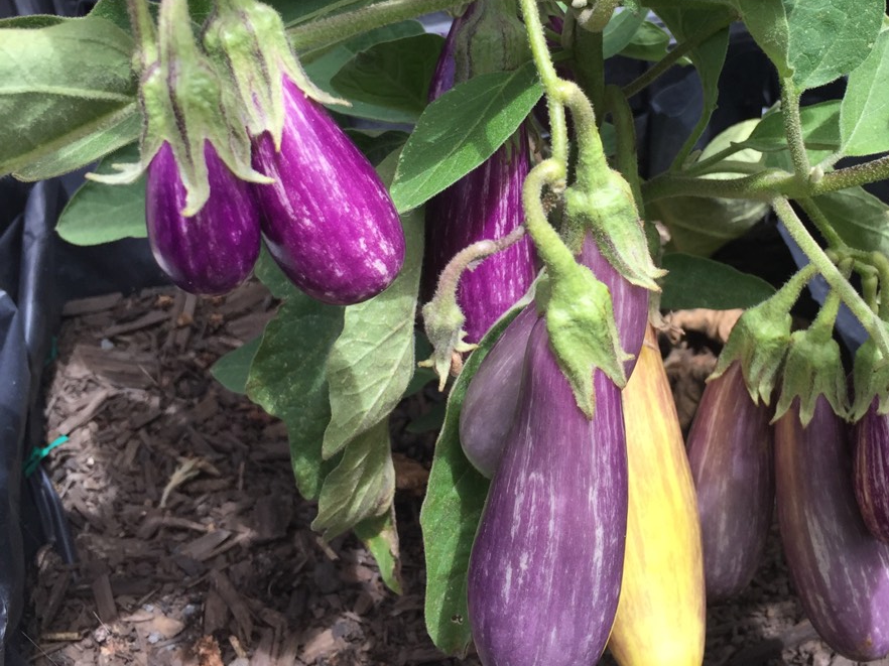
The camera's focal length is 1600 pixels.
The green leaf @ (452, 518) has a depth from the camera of 45.8 cm.
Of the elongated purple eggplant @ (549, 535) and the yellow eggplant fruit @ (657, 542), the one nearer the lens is the elongated purple eggplant.
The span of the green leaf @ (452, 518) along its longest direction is 9.6 cm.
